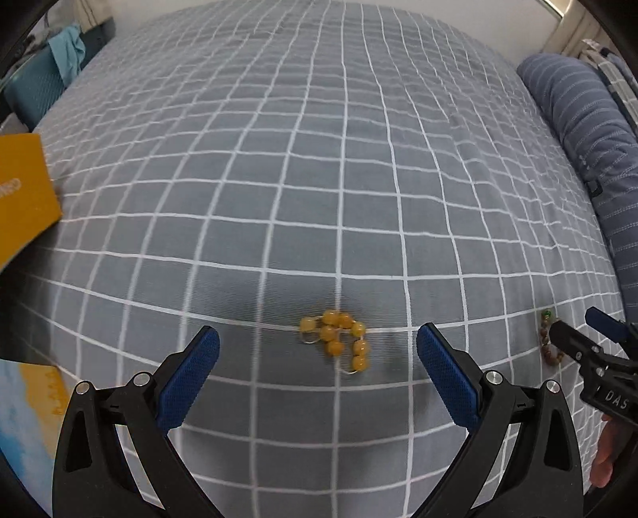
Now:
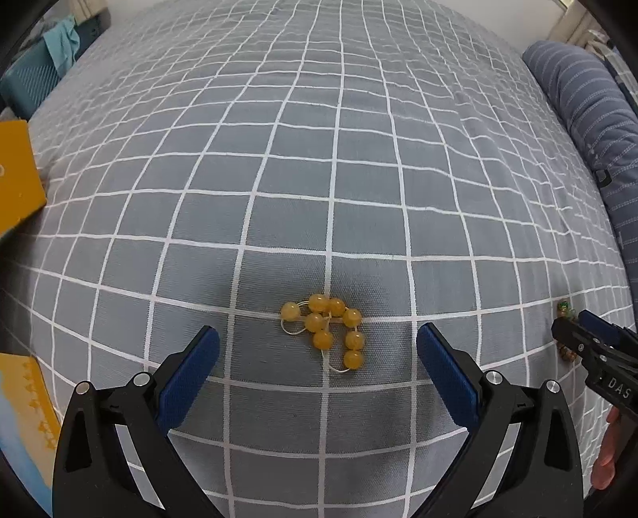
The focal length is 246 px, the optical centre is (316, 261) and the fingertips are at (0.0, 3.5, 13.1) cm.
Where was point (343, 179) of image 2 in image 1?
[349, 208]
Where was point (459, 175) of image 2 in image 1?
[452, 200]
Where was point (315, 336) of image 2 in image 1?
[329, 344]
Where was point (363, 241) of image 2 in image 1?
[367, 264]
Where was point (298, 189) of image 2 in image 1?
[310, 218]
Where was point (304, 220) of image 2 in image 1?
[316, 246]
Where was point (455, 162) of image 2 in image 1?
[448, 188]
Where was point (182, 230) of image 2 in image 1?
[209, 253]
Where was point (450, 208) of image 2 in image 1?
[442, 232]
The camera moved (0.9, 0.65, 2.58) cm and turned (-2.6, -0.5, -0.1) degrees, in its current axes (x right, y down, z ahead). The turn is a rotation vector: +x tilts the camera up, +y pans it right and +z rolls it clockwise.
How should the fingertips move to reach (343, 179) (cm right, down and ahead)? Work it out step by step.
In image 1: (349, 208)
Lens distortion: too large to triangulate
Estimated depth ≈ 16.1 cm
Right of the camera ≈ 1.8 cm
Down from the camera ≈ -5.6 cm
From the fingertips = (right, down, depth) - fingertips = (1.8, -5.6, 16.1) - (0.0, 3.5, 13.1) = (1.8, -9.1, 3.0) cm
Between the fingers? no
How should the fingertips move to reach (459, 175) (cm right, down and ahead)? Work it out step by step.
In image 1: (452, 200)
Lens distortion: too large to triangulate
Estimated depth ≈ 17.6 cm
Right of the camera ≈ 12.3 cm
Down from the camera ≈ -7.5 cm
From the fingertips = (right, down, depth) - fingertips = (12.3, -7.5, 17.6) - (0.0, 3.5, 13.1) = (12.3, -11.0, 4.5) cm
Between the fingers? no
